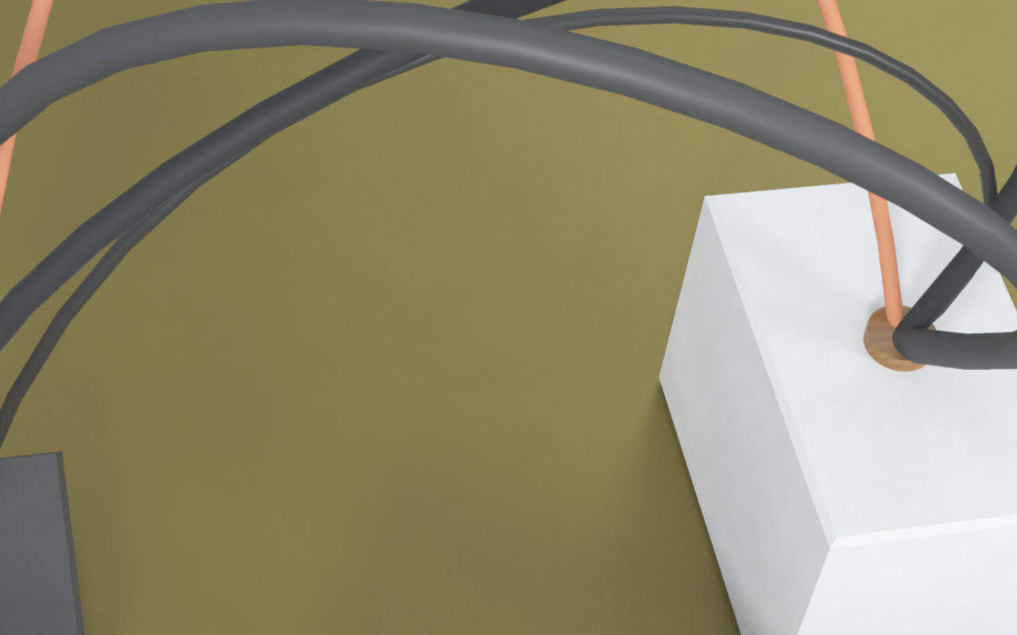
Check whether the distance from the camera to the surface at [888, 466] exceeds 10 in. Yes.
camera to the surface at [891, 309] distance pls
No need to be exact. It's about 27 in away.
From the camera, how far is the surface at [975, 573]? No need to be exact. About 26 in from the camera.
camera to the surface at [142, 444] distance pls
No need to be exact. The depth is 29 in.
